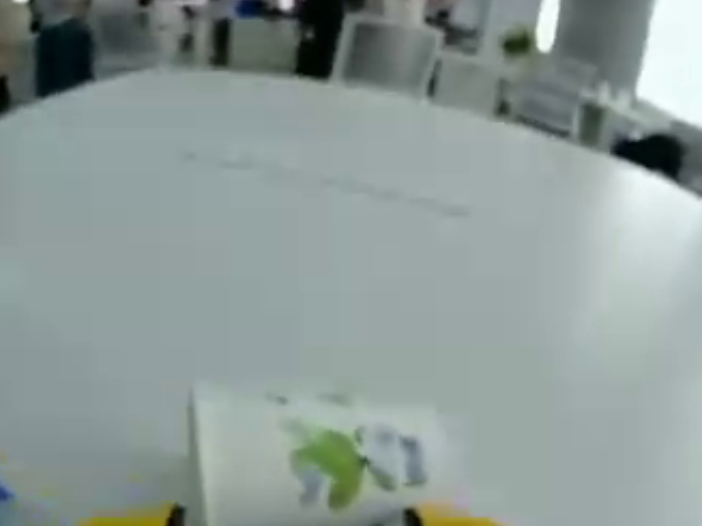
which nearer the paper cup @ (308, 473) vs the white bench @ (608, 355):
paper cup
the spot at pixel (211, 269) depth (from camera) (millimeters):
286
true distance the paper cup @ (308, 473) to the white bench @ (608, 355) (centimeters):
25.5
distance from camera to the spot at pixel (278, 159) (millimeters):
479
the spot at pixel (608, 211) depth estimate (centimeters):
55.4
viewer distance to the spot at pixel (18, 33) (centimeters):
318.5
